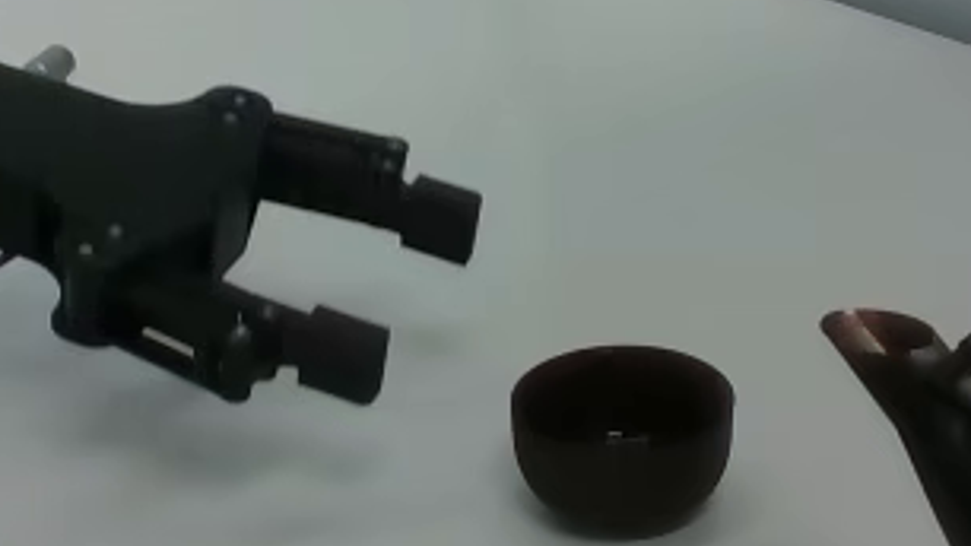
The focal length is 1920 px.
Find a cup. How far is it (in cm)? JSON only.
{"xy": [629, 436], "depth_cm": 45.9}
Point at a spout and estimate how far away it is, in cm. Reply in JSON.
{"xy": [950, 398], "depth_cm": 31.2}
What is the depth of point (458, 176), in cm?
66.0
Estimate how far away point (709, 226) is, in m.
0.607
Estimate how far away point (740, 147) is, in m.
0.672
